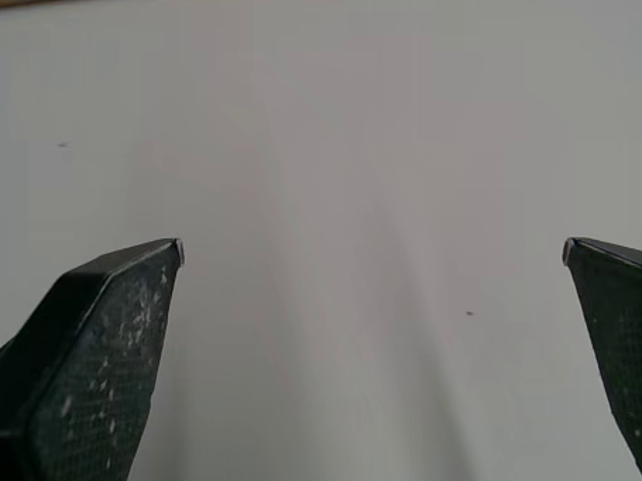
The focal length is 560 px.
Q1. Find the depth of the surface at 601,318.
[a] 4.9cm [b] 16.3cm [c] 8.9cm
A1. [c] 8.9cm

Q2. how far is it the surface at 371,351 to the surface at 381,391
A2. 1.1cm

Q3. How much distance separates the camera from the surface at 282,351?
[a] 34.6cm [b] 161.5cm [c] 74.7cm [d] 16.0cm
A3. [d] 16.0cm

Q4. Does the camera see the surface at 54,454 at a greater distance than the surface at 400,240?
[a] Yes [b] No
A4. [b] No

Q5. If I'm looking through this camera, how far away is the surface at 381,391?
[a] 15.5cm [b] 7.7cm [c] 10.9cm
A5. [a] 15.5cm

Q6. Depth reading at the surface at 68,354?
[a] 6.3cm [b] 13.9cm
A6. [a] 6.3cm

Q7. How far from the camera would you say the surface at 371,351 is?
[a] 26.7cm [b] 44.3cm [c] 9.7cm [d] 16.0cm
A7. [d] 16.0cm

